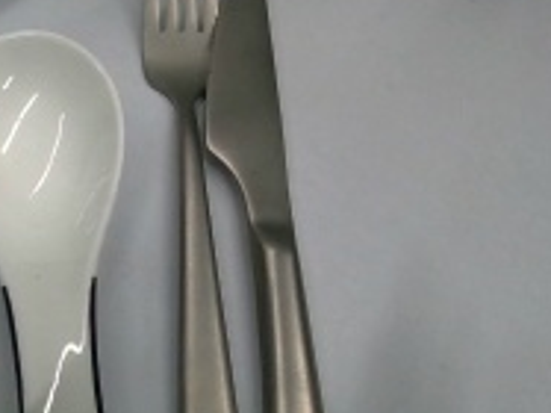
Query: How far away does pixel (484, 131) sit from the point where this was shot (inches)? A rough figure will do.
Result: approximately 8 in
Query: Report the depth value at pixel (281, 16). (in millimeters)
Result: approximately 213 mm
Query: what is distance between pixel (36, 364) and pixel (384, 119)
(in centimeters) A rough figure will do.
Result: approximately 12 cm
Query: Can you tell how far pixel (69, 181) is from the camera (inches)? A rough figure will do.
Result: approximately 6 in
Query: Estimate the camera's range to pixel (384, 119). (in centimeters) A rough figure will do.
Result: approximately 19 cm
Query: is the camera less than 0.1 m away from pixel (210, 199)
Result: no
